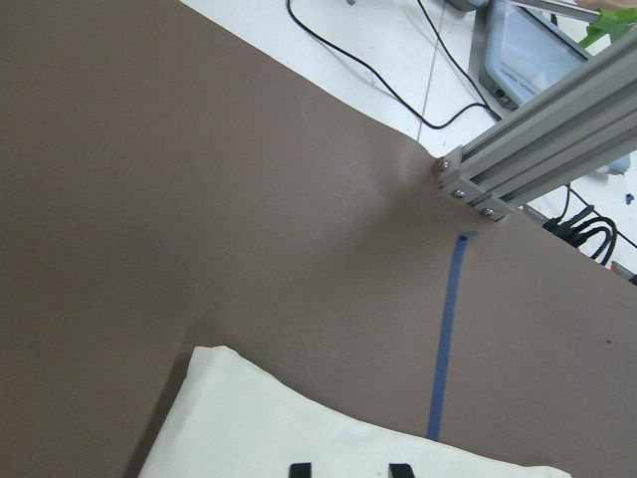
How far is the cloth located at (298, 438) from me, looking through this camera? 10.1 in.
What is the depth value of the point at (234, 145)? The depth is 11.8 in.
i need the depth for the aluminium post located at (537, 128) 11.9 in or so.
